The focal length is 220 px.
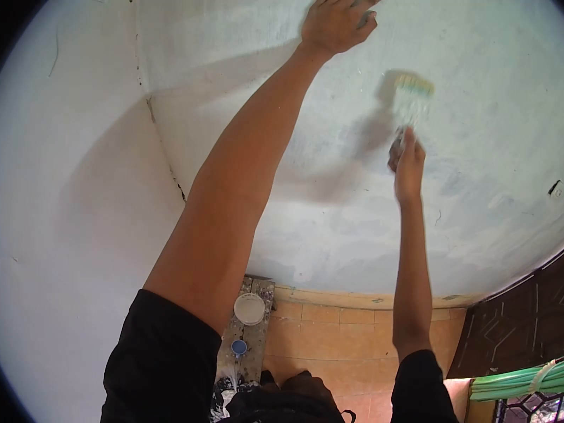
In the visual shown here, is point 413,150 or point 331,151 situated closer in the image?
point 413,150

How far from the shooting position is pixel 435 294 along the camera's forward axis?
1.14 m

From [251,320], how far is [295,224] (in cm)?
51.5

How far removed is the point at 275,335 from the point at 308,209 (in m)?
1.14

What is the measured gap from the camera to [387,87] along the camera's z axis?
1.051 ft

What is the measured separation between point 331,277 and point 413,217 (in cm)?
85.5

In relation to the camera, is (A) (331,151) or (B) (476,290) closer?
(A) (331,151)

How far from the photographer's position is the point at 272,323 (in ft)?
4.61

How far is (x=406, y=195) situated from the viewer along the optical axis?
318 mm

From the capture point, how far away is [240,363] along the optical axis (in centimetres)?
87.4

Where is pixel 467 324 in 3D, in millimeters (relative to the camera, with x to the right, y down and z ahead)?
(1823, 1120, 1327)

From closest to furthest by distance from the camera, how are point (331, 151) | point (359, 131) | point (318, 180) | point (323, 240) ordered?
point (359, 131)
point (331, 151)
point (318, 180)
point (323, 240)

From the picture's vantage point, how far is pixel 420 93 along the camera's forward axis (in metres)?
0.27

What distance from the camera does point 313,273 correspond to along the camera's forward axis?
1.05 m

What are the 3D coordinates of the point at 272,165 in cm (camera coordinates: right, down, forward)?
(-0.9, -4.2, 19.8)

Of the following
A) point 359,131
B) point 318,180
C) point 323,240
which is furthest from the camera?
point 323,240

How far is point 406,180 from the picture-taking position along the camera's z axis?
313 mm

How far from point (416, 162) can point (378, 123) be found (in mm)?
134

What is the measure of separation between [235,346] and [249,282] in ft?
1.20

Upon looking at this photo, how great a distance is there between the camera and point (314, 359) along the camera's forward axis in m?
1.28

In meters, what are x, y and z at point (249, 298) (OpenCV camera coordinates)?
(-0.165, 0.420, 0.990)

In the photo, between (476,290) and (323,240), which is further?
(476,290)

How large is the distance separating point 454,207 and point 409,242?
1.227 feet
